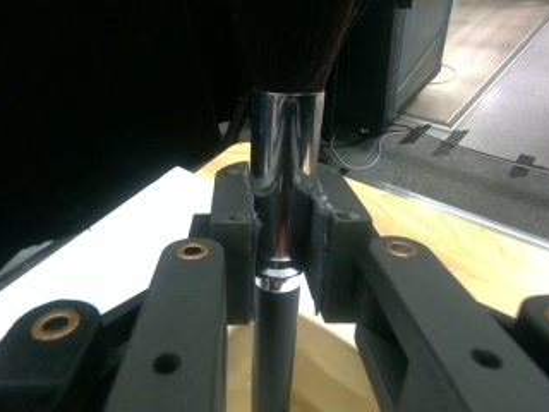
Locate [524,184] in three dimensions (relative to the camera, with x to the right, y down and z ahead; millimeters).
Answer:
(846, -73, 1323)

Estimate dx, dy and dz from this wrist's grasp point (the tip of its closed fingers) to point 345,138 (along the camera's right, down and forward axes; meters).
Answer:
(0.302, -0.298, 1.518)

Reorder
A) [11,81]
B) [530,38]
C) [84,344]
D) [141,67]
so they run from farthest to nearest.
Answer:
[530,38] > [141,67] > [11,81] > [84,344]

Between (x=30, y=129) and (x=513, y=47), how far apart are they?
2.392 m

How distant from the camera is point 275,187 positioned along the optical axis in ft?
0.304

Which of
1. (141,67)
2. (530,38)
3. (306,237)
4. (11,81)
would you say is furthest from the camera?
(530,38)

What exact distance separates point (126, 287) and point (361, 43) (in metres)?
1.367

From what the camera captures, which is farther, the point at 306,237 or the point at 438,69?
the point at 438,69

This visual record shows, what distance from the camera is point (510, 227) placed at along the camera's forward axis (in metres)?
1.198

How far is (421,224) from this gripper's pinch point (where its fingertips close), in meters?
0.283

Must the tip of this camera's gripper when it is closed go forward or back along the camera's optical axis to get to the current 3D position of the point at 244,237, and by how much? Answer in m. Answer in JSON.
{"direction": "back", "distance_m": 0.033}

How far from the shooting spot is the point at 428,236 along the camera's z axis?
349mm

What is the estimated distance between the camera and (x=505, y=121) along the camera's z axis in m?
1.600

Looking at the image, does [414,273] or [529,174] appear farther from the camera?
[529,174]

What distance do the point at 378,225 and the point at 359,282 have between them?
0.962 ft

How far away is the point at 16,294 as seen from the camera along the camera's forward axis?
318mm

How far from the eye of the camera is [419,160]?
4.831 feet

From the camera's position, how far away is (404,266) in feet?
0.236

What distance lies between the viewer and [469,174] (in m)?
1.390

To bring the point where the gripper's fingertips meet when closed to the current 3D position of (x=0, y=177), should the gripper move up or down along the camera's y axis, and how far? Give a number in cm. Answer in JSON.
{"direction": "up", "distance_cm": 4.2}

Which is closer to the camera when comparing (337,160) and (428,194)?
(428,194)

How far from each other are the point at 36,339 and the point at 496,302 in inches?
12.66

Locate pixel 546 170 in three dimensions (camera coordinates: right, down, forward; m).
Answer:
(0.942, -0.122, 1.358)

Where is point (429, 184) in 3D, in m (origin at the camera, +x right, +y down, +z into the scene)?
(0.553, -0.077, 1.374)

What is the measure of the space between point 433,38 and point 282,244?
1988mm

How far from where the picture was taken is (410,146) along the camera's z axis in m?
1.543

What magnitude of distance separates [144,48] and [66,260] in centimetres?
39.1
